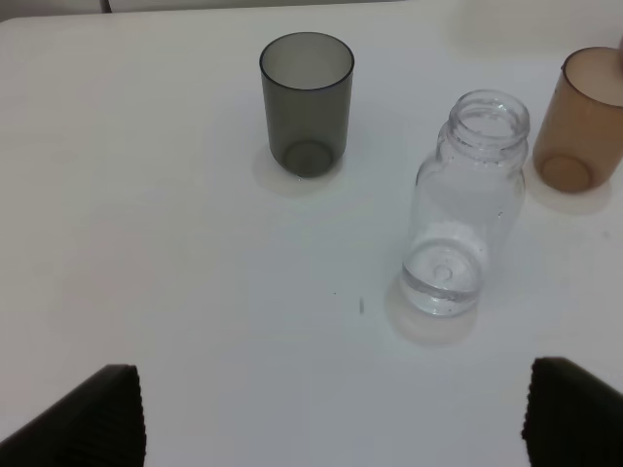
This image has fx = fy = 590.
Where along the depth axis is point (x=424, y=135), counting from the camera? (in cm)
Answer: 51.5 cm.
Where along the depth axis is point (x=241, y=31), counting from the camera? (in cm)
Answer: 61.9 cm.
Where along the depth axis is point (x=54, y=358), counting from the camera? (in cm)
Answer: 38.2 cm.
